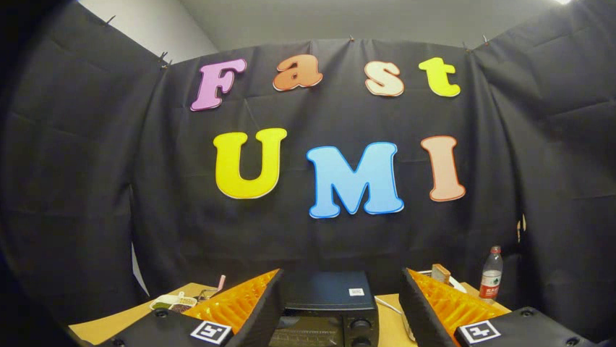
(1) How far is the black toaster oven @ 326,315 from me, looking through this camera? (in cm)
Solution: 33.8 cm
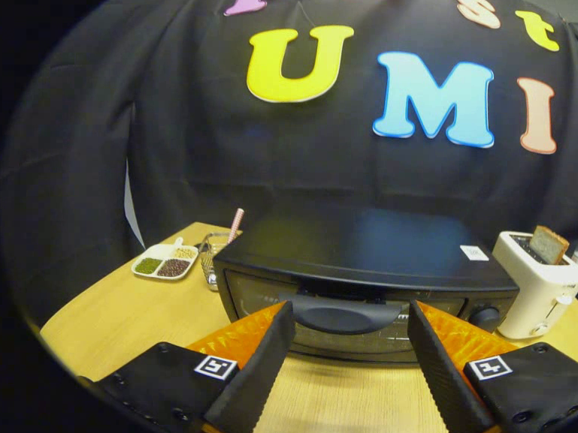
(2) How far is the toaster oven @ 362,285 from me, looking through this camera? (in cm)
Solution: 16.4 cm
